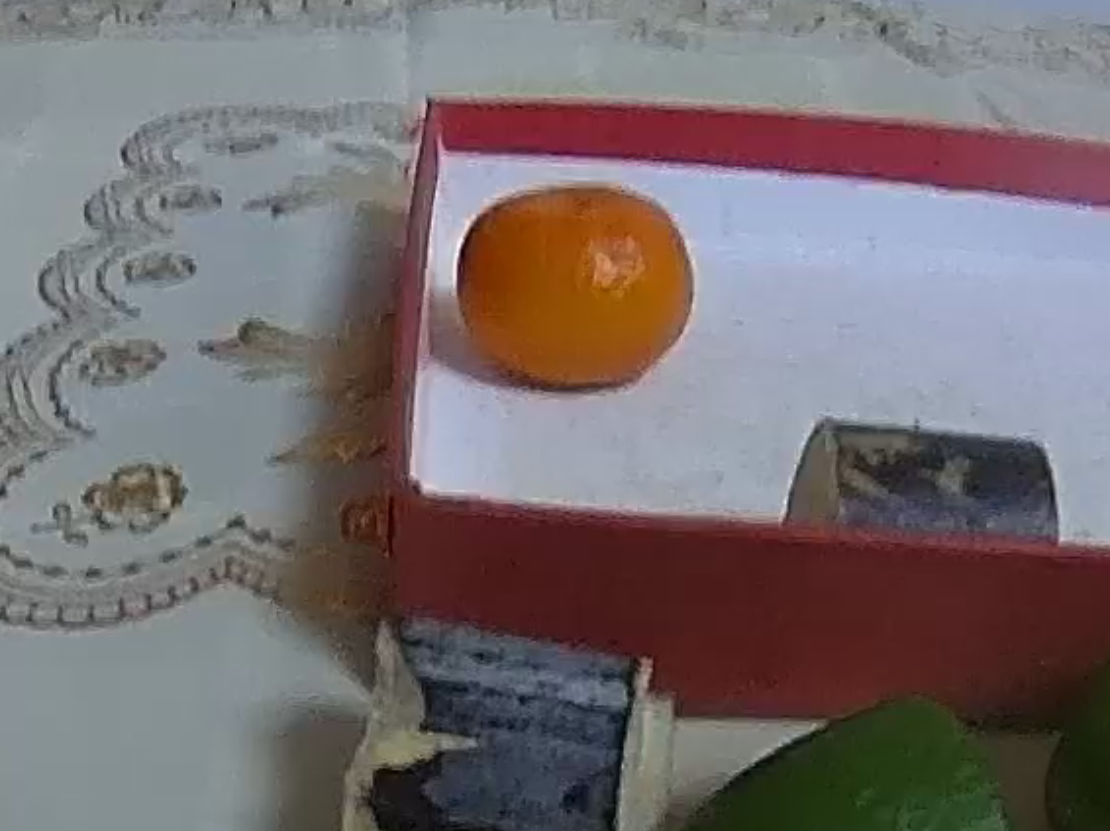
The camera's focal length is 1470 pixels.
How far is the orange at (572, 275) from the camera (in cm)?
27.6
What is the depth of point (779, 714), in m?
0.19
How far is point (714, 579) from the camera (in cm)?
18.1
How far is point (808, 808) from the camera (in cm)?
15.1
